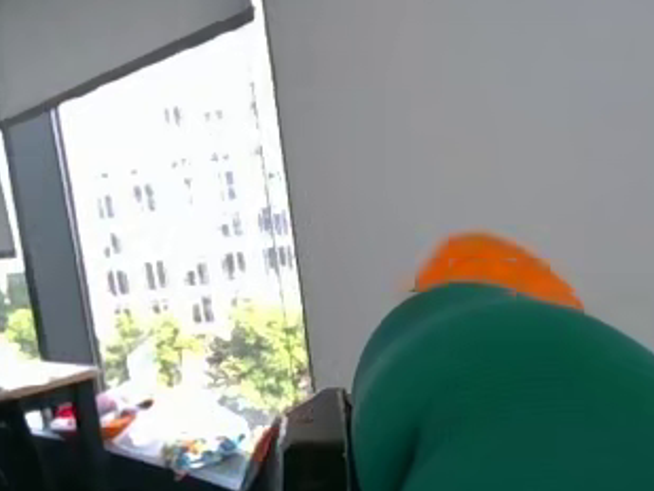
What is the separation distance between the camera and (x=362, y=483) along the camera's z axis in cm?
6.8

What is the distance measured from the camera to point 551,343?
66 mm

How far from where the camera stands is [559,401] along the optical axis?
62 millimetres

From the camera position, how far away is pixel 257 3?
1269 millimetres

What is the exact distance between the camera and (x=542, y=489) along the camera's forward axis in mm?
58

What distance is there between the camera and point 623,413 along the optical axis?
6.1 centimetres
